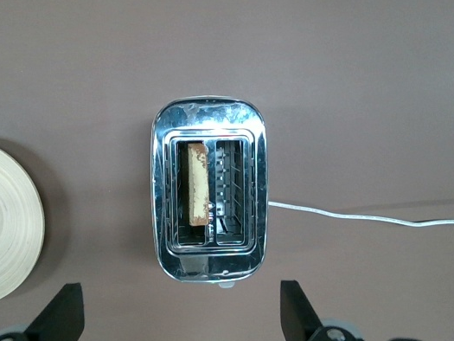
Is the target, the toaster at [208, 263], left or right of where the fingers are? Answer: I'm going with right.
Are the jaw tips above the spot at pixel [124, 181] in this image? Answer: No.
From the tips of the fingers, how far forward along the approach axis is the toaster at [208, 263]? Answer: That'd be 27.9 centimetres.
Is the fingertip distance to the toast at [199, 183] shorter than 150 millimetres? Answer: No.
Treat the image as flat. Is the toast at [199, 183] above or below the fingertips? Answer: In the image, the toast at [199, 183] is above the fingertips.
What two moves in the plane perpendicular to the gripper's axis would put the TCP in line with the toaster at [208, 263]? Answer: It's 1.9 centimetres right and 10.6 centimetres down in the gripper's frame.
